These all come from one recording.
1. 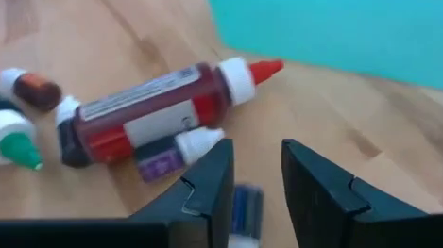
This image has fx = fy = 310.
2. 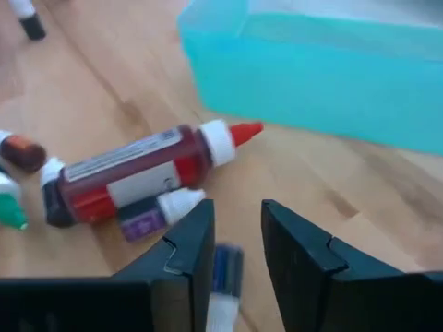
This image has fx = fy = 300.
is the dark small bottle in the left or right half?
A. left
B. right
A
